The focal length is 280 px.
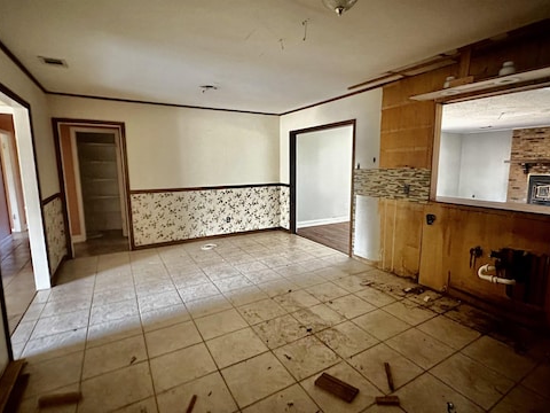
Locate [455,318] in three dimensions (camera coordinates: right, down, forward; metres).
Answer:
(1.61, 0.99, 2.36)

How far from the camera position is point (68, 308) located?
9.60ft

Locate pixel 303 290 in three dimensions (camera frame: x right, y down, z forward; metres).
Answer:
(0.32, 0.91, 3.05)

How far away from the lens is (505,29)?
6.26 ft

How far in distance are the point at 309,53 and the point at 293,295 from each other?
232 cm

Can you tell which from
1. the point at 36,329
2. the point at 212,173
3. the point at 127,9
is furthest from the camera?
the point at 212,173

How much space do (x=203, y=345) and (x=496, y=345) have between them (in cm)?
221

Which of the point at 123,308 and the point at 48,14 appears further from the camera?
the point at 123,308

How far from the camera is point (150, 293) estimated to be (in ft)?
10.4

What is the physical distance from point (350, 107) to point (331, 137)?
2.48 meters

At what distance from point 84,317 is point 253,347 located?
1644mm

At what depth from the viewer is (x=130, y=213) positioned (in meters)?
4.66

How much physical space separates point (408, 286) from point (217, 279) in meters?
2.21

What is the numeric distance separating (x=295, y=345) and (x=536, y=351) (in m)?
1.76

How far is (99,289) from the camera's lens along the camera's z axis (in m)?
3.32

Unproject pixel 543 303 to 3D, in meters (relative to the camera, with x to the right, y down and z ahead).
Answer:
(2.13, 0.77, 2.03)

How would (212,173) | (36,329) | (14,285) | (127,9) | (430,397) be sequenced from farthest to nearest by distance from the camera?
(212,173) > (14,285) > (36,329) > (127,9) > (430,397)

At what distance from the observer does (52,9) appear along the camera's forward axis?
6.53 ft

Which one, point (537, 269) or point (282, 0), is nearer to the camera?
point (282, 0)

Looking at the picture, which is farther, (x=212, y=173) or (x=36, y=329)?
(x=212, y=173)

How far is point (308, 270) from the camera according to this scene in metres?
3.64

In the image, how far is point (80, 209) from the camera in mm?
5398

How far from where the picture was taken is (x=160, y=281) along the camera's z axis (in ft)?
11.4
